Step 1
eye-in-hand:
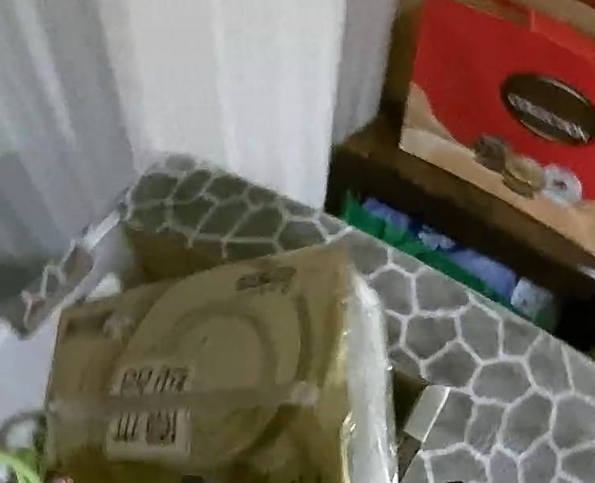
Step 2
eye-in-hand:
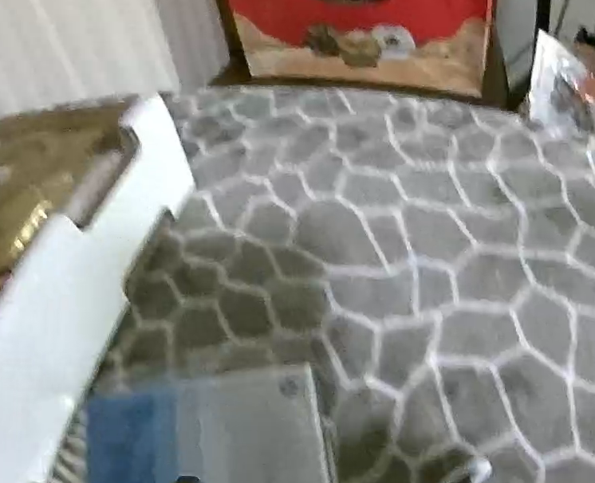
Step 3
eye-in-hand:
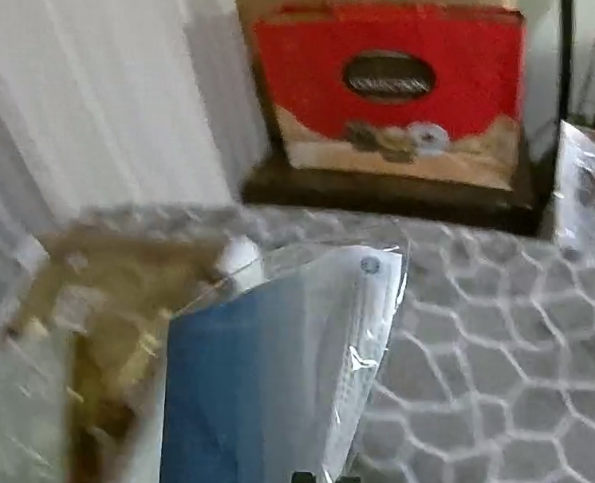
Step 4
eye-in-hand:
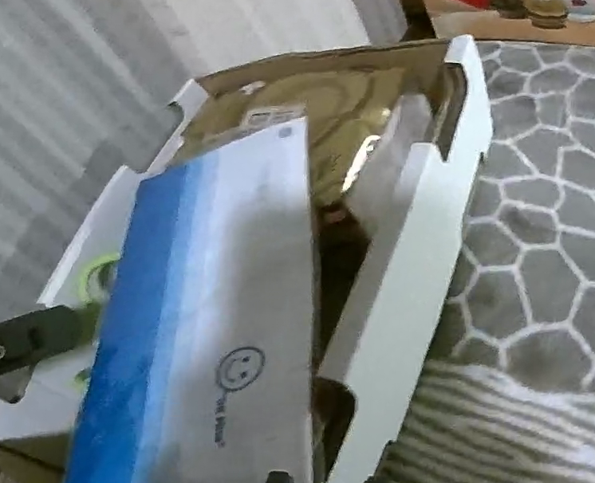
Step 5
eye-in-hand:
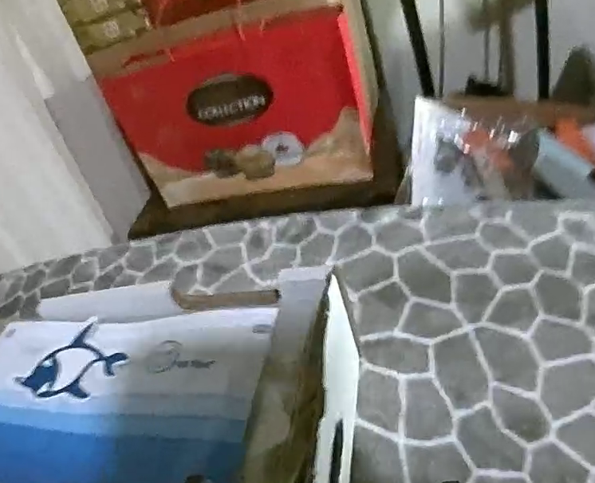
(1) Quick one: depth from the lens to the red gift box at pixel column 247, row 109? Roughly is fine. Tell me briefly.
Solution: About 0.61 m from the camera.
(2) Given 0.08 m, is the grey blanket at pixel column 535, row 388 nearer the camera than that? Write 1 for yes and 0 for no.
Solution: 0
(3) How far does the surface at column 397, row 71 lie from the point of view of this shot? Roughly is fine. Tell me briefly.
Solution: Roughly 0.94 m.
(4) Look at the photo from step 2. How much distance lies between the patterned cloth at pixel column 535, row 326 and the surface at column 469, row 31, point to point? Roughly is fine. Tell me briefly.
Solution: About 0.45 m apart.
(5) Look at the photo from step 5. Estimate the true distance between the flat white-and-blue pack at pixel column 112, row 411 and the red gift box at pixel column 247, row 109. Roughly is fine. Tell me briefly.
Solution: Straight line: 0.49 m.
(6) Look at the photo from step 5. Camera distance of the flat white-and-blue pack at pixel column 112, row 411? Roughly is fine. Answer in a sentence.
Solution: It's roughly 0.18 m from the lens.
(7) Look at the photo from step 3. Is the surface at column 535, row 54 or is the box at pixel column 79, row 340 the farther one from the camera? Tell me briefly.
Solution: The surface at column 535, row 54, by depth.
